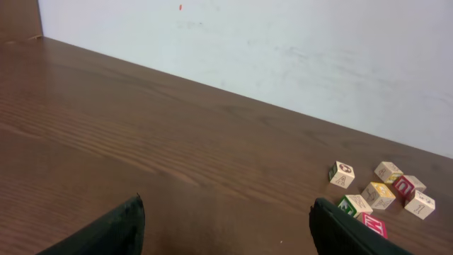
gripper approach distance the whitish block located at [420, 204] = 20.9 centimeters
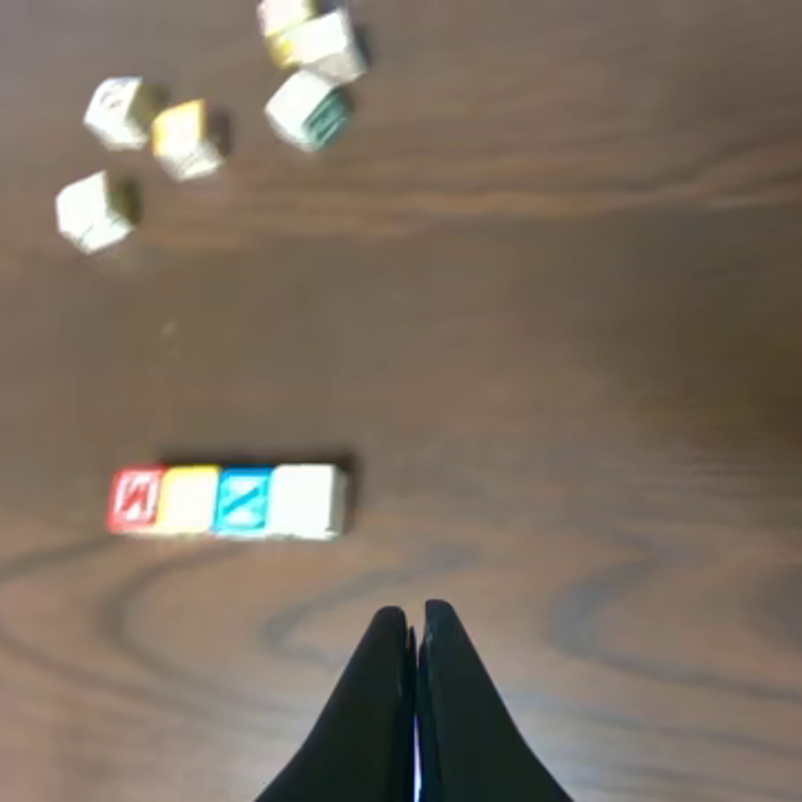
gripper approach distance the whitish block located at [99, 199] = 38.3 centimeters
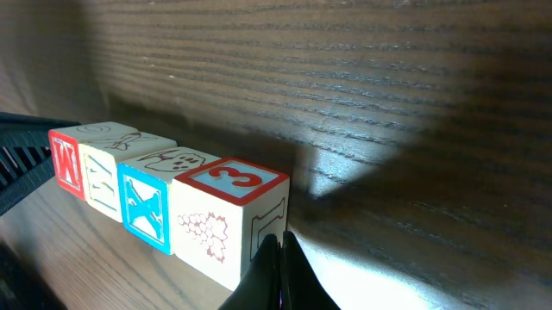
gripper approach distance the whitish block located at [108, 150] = 3.0 centimeters
